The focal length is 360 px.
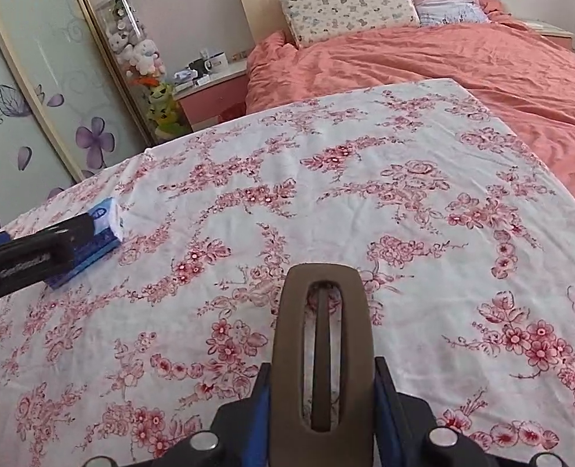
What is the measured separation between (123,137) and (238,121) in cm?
196.4

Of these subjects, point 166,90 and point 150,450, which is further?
point 166,90

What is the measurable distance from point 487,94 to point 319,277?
1.01m

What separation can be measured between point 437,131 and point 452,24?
1.83m

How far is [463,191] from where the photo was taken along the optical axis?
18.2 centimetres

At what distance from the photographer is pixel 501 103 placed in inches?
31.83

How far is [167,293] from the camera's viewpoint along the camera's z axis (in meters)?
0.19

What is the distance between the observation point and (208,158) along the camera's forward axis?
0.980 feet

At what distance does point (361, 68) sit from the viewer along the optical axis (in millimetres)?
1205

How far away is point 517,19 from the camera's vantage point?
171.1 centimetres

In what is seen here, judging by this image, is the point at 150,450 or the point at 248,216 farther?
the point at 248,216

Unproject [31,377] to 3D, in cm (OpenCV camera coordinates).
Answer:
(-17.1, 8.4, 17.4)

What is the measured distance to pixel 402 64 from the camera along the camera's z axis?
1152 mm

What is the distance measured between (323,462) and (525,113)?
96.9 cm

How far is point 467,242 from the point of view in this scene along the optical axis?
15.5cm

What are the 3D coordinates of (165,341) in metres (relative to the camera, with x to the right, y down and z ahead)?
(-0.061, 0.051, 0.164)

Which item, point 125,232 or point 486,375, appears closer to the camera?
point 486,375
